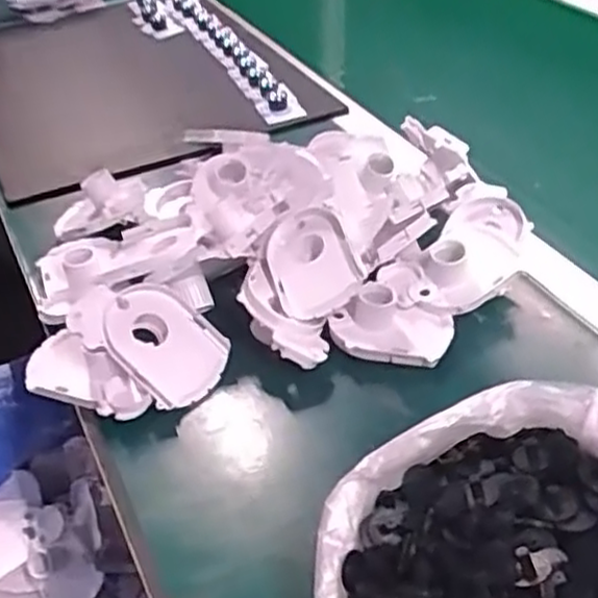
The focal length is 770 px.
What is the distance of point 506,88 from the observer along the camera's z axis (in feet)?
4.958

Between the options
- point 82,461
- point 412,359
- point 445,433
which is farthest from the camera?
point 82,461

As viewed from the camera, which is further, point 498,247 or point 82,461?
point 82,461

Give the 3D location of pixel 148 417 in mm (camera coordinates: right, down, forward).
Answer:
(-99, 78, 504)

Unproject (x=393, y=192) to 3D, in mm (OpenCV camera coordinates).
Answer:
(72, -80, 587)

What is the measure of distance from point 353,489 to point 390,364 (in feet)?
0.533

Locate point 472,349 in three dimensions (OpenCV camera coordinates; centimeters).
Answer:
(12.4, 3.6, 54.0)

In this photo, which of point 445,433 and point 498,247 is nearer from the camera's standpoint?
point 445,433

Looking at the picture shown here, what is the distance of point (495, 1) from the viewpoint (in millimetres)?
1375

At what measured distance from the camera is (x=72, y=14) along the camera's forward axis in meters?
1.070

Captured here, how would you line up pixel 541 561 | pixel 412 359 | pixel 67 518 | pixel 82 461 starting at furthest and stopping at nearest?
pixel 82 461 → pixel 67 518 → pixel 412 359 → pixel 541 561

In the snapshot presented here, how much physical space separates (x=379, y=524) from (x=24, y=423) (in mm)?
525

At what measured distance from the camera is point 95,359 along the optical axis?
511 mm

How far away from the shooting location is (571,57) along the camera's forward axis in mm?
1377

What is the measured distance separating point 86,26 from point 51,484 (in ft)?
1.904

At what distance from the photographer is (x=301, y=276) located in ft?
1.817

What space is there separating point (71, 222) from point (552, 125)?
112.8 centimetres

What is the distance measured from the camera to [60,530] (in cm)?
72.9

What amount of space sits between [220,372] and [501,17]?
3.613ft

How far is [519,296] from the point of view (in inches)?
22.10

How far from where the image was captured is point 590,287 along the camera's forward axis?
22.89 inches

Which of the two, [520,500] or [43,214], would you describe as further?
[43,214]

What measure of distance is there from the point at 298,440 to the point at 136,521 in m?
0.114
